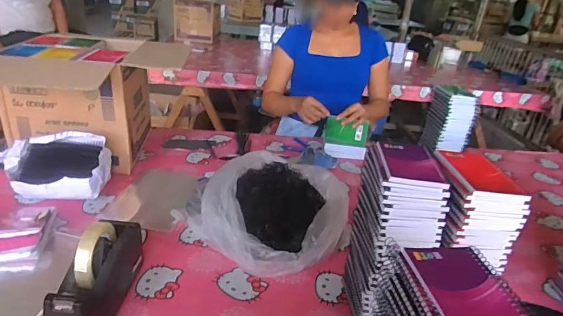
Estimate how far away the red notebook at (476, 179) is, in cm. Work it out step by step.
Endpoints: (434, 153), (530, 200)
True size ≈ 15.5 cm
Size in the image = √((530 - 434)² + (200 - 153)²) = 107 px
Focal length ≈ 390 px
Depth = focal length × true size / size in the image = 390 × 15.5 / 107 = 56.5 cm
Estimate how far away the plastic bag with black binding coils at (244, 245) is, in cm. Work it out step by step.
Endpoints: (191, 219), (348, 219)
True size ≈ 33.8 cm
Size in the image = 348 - 191 = 157 px
Depth = focal length × true size / size in the image = 390 × 33.8 / 157 = 84.0 cm
